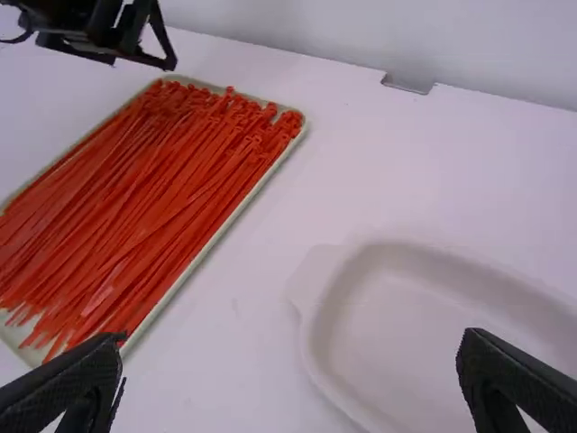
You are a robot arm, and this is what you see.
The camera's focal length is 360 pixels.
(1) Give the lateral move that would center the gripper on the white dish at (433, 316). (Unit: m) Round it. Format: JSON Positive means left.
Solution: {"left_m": -0.11}
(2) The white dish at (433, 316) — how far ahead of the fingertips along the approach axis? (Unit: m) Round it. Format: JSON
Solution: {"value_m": 0.15}
